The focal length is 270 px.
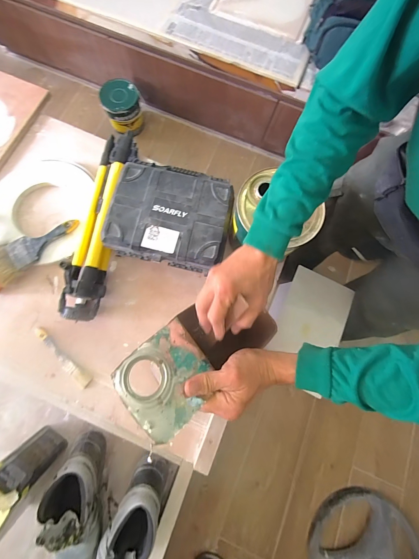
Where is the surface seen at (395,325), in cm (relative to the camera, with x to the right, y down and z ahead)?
(49.8, 9.9, 77.9)

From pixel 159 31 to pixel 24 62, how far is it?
947mm

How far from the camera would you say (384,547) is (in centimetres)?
117.2

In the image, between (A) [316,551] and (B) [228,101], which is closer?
(B) [228,101]

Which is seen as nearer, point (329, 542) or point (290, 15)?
point (290, 15)

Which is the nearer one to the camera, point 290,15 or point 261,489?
point 290,15

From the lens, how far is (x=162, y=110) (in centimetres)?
121.9

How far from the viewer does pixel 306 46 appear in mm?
836

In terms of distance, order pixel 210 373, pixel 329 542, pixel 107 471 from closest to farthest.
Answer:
pixel 210 373
pixel 107 471
pixel 329 542

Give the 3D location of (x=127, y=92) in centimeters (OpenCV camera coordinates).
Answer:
(-37.1, -85.6, 105.9)

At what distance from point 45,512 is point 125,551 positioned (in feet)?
0.628

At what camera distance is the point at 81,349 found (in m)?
0.665

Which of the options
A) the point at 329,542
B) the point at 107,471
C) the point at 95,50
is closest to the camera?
the point at 107,471

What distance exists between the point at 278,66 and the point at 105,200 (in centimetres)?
77.8

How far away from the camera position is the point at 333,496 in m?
1.204

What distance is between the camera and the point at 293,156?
1.051ft

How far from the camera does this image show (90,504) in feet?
2.291

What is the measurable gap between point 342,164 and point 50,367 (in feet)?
2.356

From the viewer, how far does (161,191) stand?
1.862 feet

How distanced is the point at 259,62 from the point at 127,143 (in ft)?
1.959

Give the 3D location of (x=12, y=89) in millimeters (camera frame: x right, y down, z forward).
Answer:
(-565, -552, 664)

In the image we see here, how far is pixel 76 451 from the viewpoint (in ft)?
2.451
